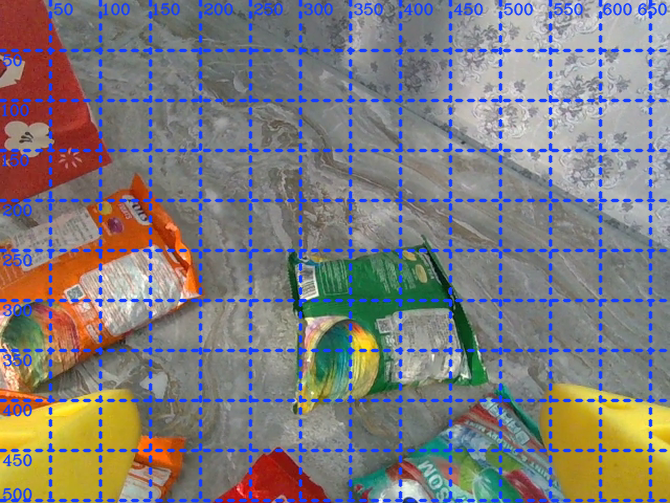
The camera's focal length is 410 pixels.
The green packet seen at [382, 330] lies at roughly 311 mm from the camera.
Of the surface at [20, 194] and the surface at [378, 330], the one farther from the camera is the surface at [20, 194].
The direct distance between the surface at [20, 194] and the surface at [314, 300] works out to 292 mm.
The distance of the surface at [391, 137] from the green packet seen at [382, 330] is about 266 mm.
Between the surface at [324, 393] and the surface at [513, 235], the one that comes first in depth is the surface at [324, 393].
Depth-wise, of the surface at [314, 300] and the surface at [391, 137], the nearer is the surface at [314, 300].
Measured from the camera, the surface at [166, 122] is 451 mm away.
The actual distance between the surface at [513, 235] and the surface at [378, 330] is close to 216 mm.
